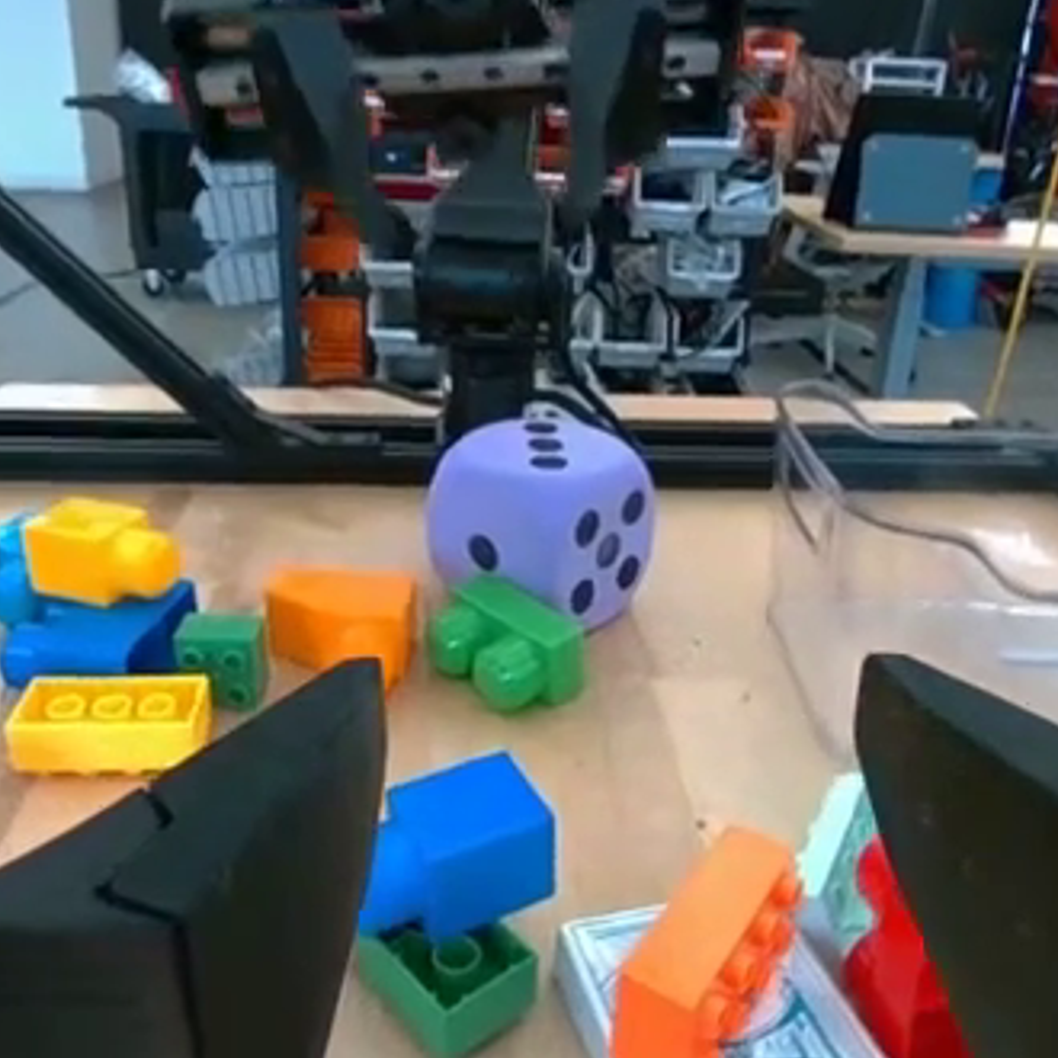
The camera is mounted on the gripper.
By the rule that equal-sized things look smaller with distance, which of two equal-sized objects at these positions would seem smallest, the purple die at [546, 492] or the green brick at [460, 989]?
the purple die

Sliding the orange brick at [716, 944] straight sideways in the image until it meets the green brick at [460, 989], which direction would it travel: right or left?
left

Starting at the green brick at [460, 989] in the picture, which direction, right or left, leads horizontally to the orange brick at [716, 944]?
right

In a depth map coloured red for near and blue for far, would the purple die at [546, 492] be redder than the orange brick at [716, 944]?
no

